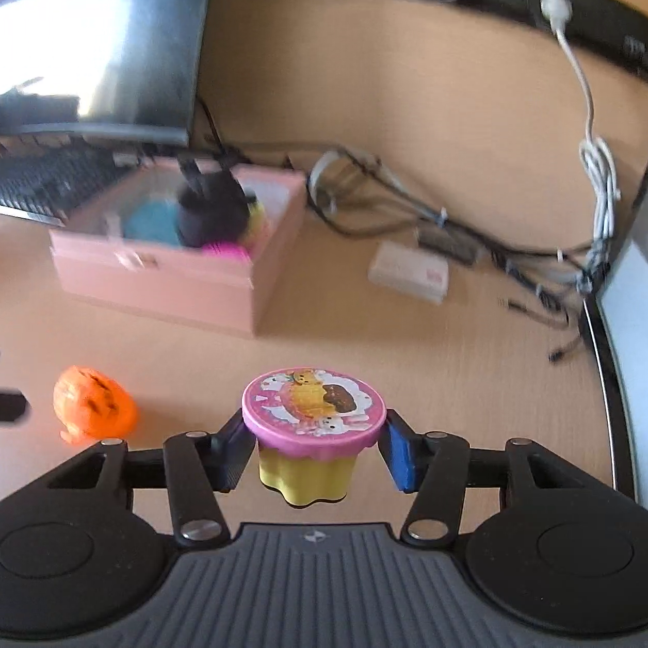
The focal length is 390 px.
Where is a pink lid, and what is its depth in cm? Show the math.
Pixel: (317, 414)
Edges: (242, 403), (383, 423)
Size in pixels = √((383 − 242)² + (423 − 403)²) = 142 px
Actual size ≈ 4.5 cm
Distance = focal length × actual size ÷ size in pixels = 390 × 4.5 ÷ 142 = 12.4 cm
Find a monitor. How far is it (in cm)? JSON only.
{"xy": [99, 57], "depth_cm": 37.8}
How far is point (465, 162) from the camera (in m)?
0.419
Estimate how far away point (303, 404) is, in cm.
12.3
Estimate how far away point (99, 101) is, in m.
0.421
